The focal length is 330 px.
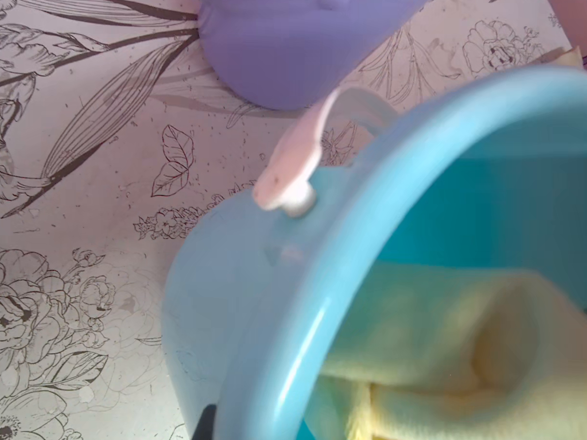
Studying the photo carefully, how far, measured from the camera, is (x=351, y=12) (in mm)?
210

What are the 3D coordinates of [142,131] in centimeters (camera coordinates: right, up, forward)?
(-13.9, 7.6, 28.4)

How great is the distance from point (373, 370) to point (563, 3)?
66.5 centimetres

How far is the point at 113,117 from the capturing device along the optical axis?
10.89 inches

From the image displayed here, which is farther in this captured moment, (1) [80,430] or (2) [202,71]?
(2) [202,71]

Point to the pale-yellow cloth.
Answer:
(472, 359)

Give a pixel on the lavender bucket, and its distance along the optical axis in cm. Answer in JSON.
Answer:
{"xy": [276, 47], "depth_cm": 25.3}

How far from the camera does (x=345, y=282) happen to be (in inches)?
2.47

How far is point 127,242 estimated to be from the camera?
26.1 centimetres

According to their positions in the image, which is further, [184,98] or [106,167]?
[184,98]

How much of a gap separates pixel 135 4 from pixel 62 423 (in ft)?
1.160

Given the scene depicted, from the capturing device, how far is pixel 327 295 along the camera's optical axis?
62mm

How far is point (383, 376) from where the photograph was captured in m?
0.124

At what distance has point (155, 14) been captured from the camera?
311 mm

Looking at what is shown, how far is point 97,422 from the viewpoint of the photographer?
0.227 meters

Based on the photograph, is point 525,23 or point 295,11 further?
point 525,23

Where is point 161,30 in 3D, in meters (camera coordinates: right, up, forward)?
(-0.129, 0.172, 0.310)

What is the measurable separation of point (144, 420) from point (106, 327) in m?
0.078

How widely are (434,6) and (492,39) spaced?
0.091 metres
